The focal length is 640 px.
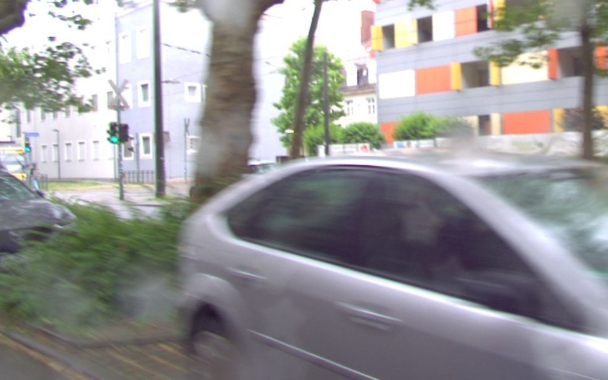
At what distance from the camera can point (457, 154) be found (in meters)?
26.9

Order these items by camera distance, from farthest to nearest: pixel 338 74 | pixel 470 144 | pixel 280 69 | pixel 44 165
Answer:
pixel 44 165, pixel 280 69, pixel 338 74, pixel 470 144

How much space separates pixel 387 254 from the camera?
286 cm

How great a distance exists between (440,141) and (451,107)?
16.8 feet

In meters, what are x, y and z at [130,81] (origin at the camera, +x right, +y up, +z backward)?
(-13.09, 8.19, -52.52)

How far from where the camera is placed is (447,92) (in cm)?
3330

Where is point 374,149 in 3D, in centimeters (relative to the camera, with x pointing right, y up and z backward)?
(374, 204, -3341)

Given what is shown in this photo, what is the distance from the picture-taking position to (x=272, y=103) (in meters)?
54.2

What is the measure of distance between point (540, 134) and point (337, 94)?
12253mm

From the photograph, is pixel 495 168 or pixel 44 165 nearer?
pixel 495 168

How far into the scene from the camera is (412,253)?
2.64 metres

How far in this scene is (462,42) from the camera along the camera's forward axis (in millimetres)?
32354

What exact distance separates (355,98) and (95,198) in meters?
33.5

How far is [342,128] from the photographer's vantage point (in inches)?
1541

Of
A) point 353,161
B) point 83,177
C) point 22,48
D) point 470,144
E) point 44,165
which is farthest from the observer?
point 44,165

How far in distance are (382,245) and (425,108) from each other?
3264cm

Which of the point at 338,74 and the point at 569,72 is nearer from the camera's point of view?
the point at 569,72

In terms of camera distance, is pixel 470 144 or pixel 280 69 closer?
pixel 470 144

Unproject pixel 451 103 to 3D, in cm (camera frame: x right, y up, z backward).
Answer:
(764, 432, -3228)

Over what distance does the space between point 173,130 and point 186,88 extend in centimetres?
326

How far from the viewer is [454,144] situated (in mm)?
27903

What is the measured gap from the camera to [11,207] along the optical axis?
34.6 feet

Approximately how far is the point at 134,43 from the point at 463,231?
171 ft
